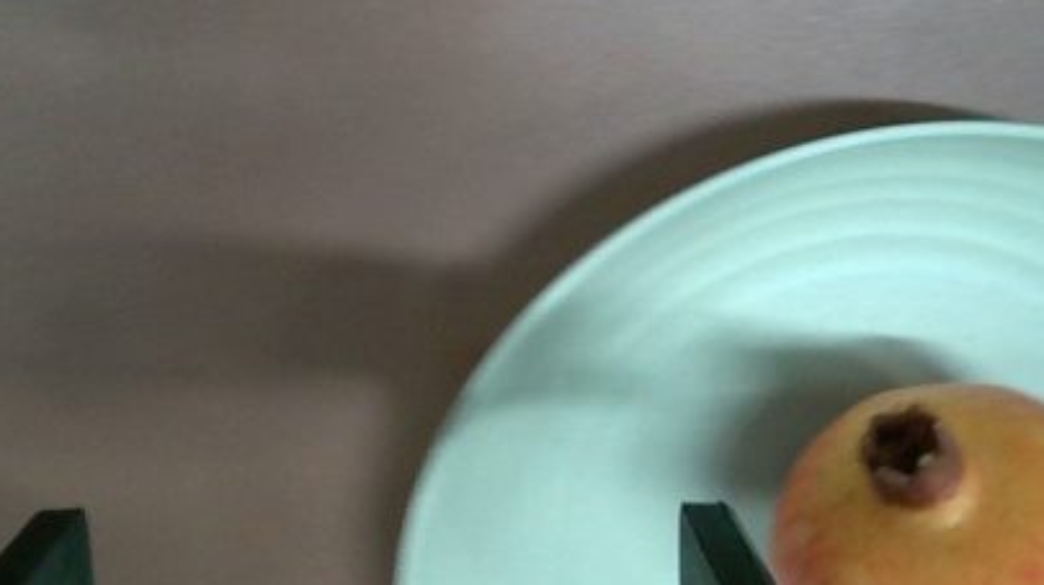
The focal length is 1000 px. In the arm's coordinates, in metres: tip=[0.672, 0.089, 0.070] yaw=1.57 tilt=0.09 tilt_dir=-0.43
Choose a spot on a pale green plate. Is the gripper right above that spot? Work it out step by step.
Pale green plate: at (653, 441)
Going straight down, the gripper lands at: (414, 356)
Offset right in the image ≈ 0.055 m
Offset up in the image ≈ -0.018 m
Image right, in the arm's axes = (cos(yaw), sin(yaw)) = (cos(1.57), sin(1.57)) = (0.001, 1.000)
Image up, in the arm's axes = (-sin(yaw), cos(yaw)) = (-1.000, 0.001)
Move = offset right * image right + offset up * image up = 0.055 * (0.001, 1.000) + (-0.018) * (-1.000, 0.001) = (0.018, 0.055) m
Target = tip + move = (0.672, 0.089) + (0.018, 0.055) = (0.690, 0.144) m
Distance to move = sqrt(0.018^2 + 0.055^2) = 0.058 m
Lined up (within 0.02 m)? 0.058 >= 0.02, so no
